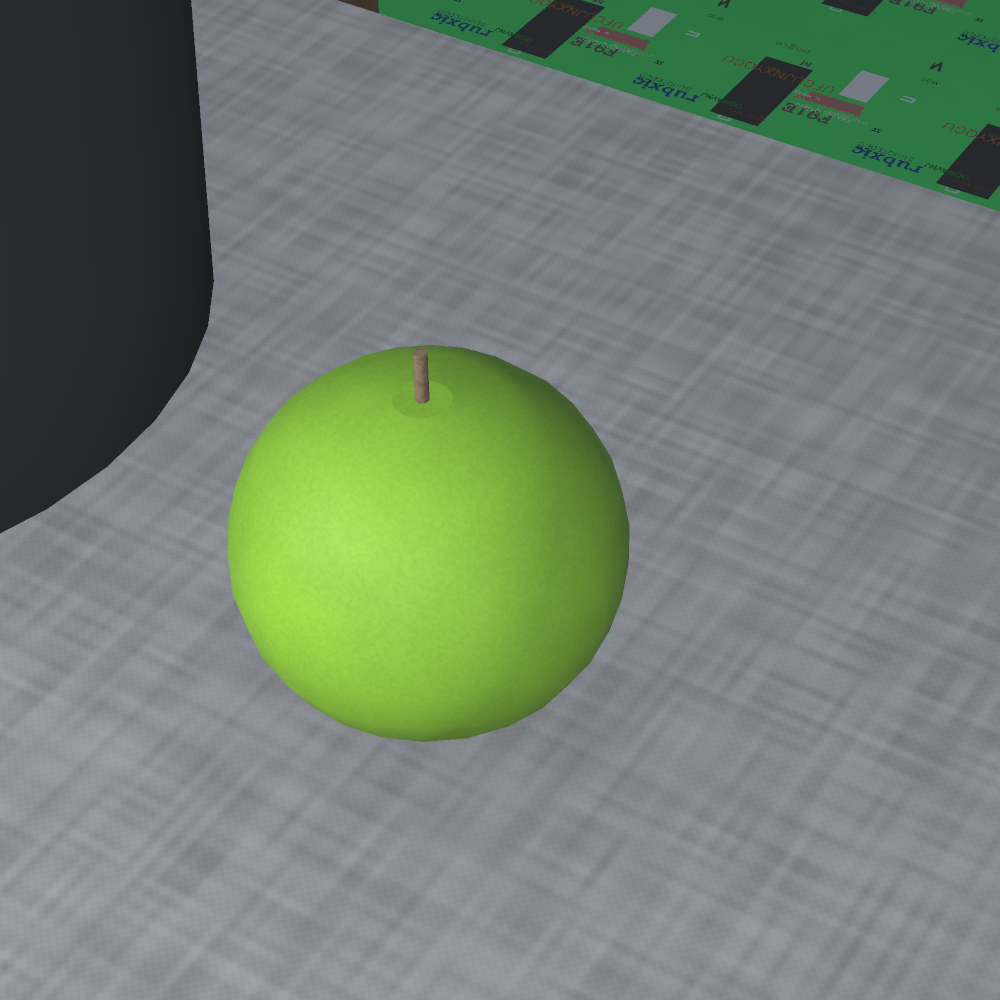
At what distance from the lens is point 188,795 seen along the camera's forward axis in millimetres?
440

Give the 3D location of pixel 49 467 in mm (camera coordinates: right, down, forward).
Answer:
(-90, -7, 494)

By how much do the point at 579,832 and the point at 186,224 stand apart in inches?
6.43

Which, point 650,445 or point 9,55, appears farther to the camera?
point 650,445

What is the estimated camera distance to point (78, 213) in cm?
46.7

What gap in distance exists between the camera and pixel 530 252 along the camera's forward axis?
22.18 inches

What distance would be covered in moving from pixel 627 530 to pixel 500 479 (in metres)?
0.034

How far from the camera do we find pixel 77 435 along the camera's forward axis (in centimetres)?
49.6

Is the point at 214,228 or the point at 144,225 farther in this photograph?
the point at 214,228

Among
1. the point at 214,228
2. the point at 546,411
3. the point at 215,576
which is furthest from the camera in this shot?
the point at 214,228

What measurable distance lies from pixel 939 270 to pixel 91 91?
20.3 centimetres

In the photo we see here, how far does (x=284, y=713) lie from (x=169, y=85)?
0.129 meters

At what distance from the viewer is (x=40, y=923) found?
41.9 cm

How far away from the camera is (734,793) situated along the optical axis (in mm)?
439

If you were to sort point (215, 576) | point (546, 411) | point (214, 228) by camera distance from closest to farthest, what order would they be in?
point (546, 411)
point (215, 576)
point (214, 228)

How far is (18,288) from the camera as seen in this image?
463mm

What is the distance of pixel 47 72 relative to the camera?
0.443 meters

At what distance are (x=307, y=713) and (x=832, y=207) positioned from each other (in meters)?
0.197

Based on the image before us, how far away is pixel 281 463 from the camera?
16.51 inches

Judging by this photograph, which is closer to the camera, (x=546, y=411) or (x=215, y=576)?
(x=546, y=411)

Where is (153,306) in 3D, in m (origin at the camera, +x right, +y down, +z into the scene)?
(-0.071, -0.040, 0.505)

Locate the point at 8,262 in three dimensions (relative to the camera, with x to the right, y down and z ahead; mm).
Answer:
(-91, -44, 457)

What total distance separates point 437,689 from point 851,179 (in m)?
0.221
